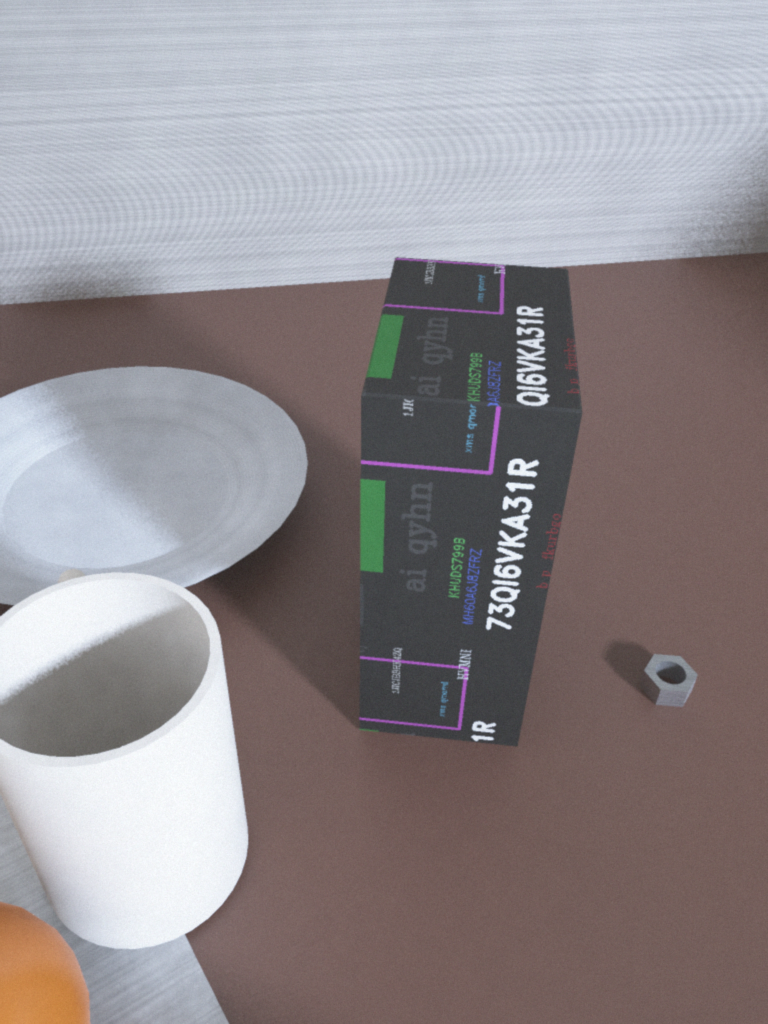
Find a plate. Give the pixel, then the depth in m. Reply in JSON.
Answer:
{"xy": [140, 476], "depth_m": 0.481}

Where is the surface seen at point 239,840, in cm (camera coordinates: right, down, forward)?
(-4.9, 11.1, 30.5)

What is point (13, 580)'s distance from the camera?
40.5cm

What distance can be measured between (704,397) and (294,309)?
28.4 cm

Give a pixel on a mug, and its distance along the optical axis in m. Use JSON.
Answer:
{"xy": [138, 803], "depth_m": 0.245}

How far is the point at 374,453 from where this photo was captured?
0.897 ft

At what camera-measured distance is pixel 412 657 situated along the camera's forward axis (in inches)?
13.04

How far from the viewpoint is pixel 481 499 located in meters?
0.280

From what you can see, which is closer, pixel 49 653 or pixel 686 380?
pixel 49 653

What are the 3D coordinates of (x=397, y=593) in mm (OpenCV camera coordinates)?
(5, 28, 311)

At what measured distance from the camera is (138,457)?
1.621ft

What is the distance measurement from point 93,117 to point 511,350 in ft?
1.365

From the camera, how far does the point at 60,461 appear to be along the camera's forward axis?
0.490 meters

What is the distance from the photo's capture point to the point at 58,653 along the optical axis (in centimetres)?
28.9

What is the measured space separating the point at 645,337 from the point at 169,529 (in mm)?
357

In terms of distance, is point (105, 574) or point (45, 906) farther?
point (45, 906)

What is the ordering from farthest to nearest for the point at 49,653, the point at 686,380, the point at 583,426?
the point at 686,380
the point at 583,426
the point at 49,653

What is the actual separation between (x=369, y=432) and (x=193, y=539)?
20.0 centimetres

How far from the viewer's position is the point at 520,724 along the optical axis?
0.349 metres
